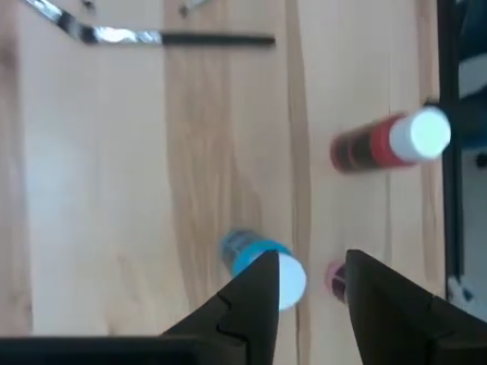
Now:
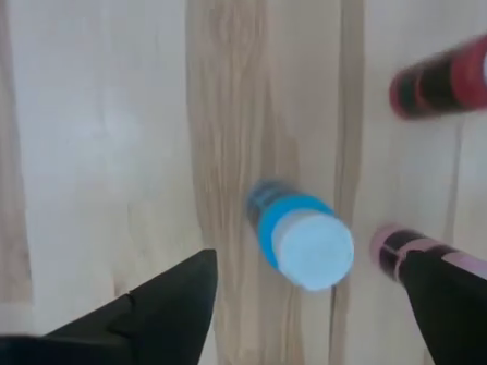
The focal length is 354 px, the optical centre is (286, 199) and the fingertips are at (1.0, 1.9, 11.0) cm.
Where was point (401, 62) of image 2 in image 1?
[338, 128]
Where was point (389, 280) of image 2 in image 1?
[342, 305]
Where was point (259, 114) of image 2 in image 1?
[228, 176]
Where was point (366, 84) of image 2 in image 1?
[311, 146]
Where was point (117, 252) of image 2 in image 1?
[110, 298]
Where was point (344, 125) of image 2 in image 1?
[297, 180]
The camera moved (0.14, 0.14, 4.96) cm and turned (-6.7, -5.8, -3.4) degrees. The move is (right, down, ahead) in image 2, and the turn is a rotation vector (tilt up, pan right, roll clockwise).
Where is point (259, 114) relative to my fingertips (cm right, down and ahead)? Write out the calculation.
Match in image 1: (228, 176)
Lens distortion: small
With the camera's turn undone = (228, 176) rotated by (6.7, 5.8, 3.4) degrees = (266, 132)
Shift in y = 132 - 114 = 18 px
Pixels from centre = 132 - 199 = -67 px
Depth = (focal length * move down - pixels from centre * move ahead) / shift = (354 * 0.14 - (-67) * 4.96) / 18 = (49.56 - (-332.32)) / 18 = 381.88 / 18 = 21.2 cm
Right of the camera = (x - centre x) * depth / focal length = (259 - 286) * 21.2 / 354 = -1.6 cm
Down from the camera = (y - centre y) * depth / focal length = (114 - 199) * 21.2 / 354 = -5.1 cm
From the fingertips = (right, down, depth) - fingertips = (-1.6, -5.1, 21.2) - (1.0, 1.9, 11.0) = (-2.6, -7.0, 10.2) cm
If I closed now, would that point be between the fingertips? no
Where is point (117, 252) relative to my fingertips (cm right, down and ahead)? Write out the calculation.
Match in image 1: (110, 298)
Lens distortion: small
With the camera's turn undone = (110, 298) rotated by (6.7, 5.8, 3.4) degrees = (152, 243)
Shift in x = 152 - 117 = 35 px
Pixels from centre = 152 - 286 = -134 px
Depth = (focal length * move right - pixels from centre * move ahead) / shift = (354 * 0.14 - (-134) * 4.96) / 35 = (49.56 - (-664.64)) / 35 = 714.2 / 35 = 20.4 cm
Right of the camera = (x - centre x) * depth / focal length = (117 - 286) * 20.4 / 354 = -9.7 cm
Down from the camera = (y - centre y) * depth / focal length = (252 - 199) * 20.4 / 354 = 3.1 cm
From the fingertips = (right, down, depth) - fingertips = (-9.7, 3.1, 20.4) - (1.0, 1.9, 11.0) = (-10.7, 1.2, 9.4) cm
If I closed now, would that point be between the fingertips? no
